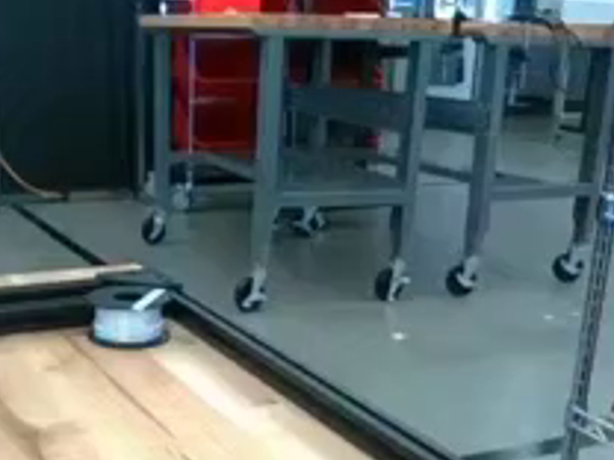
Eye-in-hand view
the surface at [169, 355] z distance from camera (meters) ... 0.72
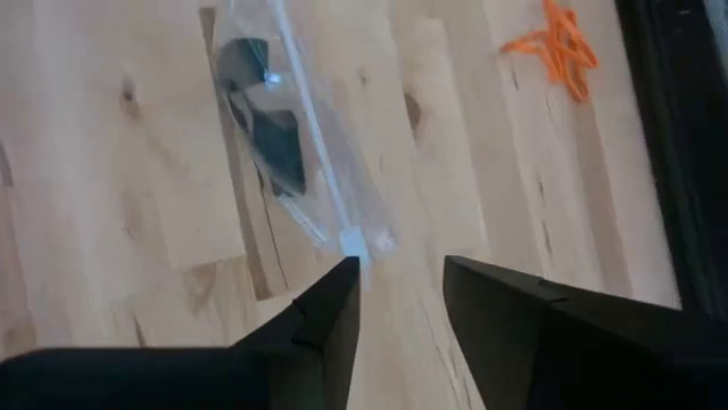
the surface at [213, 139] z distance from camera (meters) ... 0.24
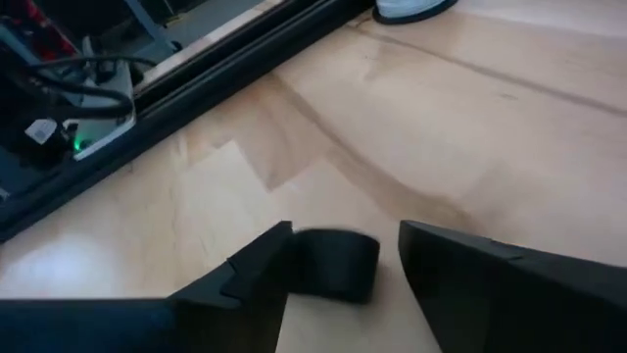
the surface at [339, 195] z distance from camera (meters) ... 0.14
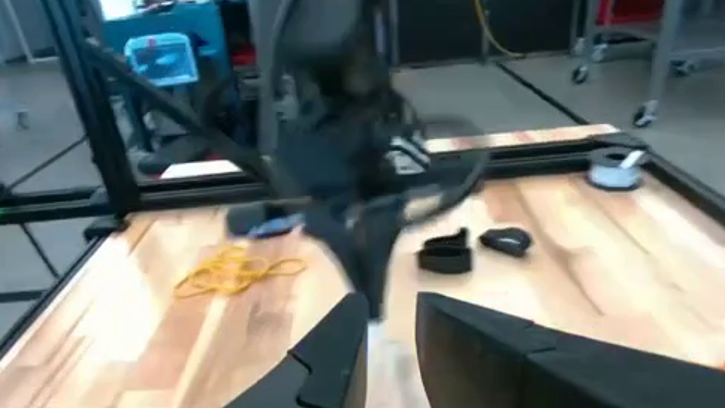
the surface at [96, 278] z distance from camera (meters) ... 0.53
